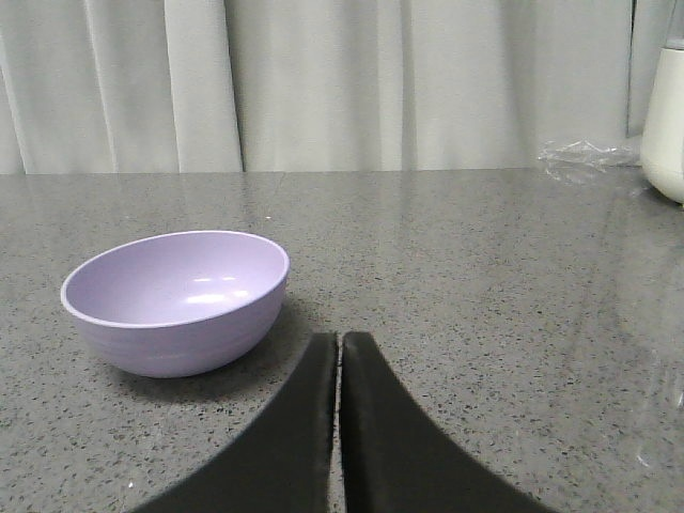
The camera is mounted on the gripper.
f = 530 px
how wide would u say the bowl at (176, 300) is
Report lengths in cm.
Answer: 11.3 cm
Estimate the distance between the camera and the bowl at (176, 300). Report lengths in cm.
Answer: 37.3 cm
